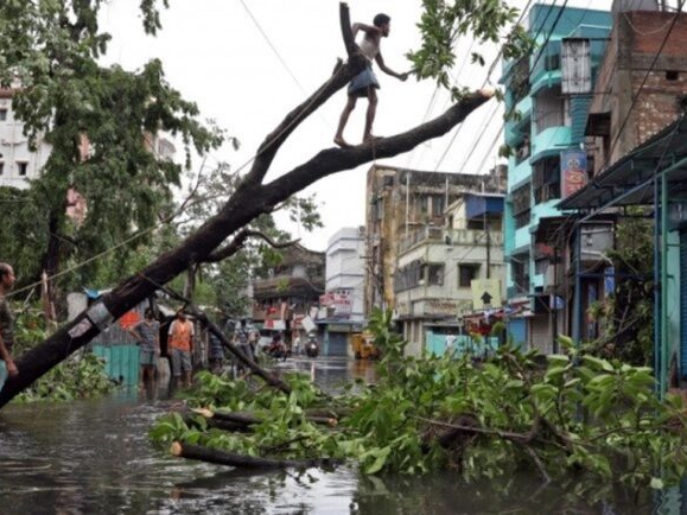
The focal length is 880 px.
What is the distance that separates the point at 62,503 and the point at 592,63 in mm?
31455

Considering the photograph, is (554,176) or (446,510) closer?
(446,510)

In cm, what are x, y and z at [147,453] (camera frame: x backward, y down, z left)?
(-822, 182, 181)

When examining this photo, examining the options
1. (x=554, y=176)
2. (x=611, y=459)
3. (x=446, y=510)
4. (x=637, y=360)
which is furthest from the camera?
(x=554, y=176)

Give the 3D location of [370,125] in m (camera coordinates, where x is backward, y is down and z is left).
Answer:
(-8.91, -1.34, -0.28)

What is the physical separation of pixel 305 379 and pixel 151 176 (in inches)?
630

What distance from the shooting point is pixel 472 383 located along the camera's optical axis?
7611mm

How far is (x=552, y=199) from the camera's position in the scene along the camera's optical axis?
3688 cm

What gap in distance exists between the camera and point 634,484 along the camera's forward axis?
6457 millimetres

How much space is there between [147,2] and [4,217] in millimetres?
13172

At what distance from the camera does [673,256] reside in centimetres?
1634

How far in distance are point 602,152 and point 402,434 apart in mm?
24166

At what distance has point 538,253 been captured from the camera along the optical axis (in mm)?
37736

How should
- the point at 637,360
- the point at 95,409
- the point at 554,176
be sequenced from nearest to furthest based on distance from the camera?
the point at 95,409 < the point at 637,360 < the point at 554,176

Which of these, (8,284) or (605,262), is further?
(605,262)

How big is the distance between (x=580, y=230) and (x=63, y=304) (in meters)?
14.7

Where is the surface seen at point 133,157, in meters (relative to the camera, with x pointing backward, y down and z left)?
(-23.65, -2.67, 5.58)

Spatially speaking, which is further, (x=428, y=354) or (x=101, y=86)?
(x=101, y=86)

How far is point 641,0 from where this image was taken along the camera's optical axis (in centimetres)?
3076

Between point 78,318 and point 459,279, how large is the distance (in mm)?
50845

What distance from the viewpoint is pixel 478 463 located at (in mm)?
7131

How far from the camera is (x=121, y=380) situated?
68.8ft

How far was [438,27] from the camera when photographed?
312 inches
